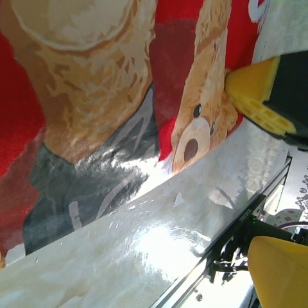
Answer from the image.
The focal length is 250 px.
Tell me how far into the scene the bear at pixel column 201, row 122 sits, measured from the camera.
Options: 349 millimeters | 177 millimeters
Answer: 177 millimeters
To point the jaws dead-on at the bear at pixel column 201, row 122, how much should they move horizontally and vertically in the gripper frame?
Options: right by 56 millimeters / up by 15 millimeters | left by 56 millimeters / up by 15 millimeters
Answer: right by 56 millimeters / up by 15 millimeters
